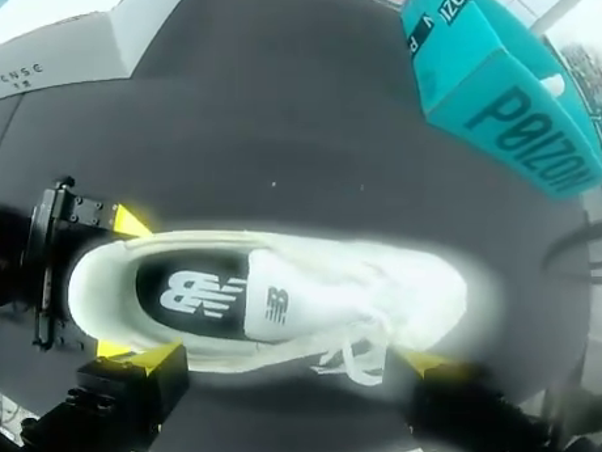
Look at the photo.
The vector from the surface at column 372, row 418 to the surface at column 460, row 371 has a length of 20.6 centimeters.
The z-distance from the camera to the surface at column 236, row 409 is 19.3 centimeters.
Along the camera's viewing axis, the surface at column 372, row 418 is 21.7 centimeters out.
Depth comparison of the surface at column 460, row 371 and the surface at column 287, row 426: the farther is the surface at column 287, row 426.
